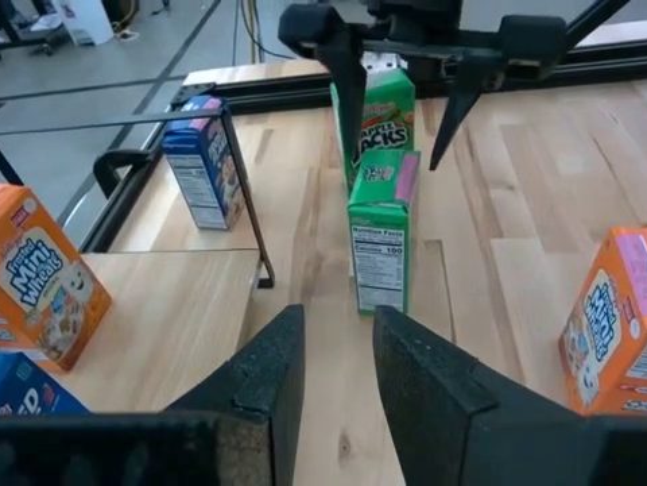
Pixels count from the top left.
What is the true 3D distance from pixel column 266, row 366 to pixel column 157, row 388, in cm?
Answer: Straight line: 26.2 centimetres.
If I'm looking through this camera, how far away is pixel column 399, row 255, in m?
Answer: It's 0.311 metres away.
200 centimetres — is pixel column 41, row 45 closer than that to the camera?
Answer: No.
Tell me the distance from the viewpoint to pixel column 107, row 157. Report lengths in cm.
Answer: About 55.3 centimetres from the camera.
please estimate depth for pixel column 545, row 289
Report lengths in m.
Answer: It's 0.372 metres away.
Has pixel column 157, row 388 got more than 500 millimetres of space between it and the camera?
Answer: No.
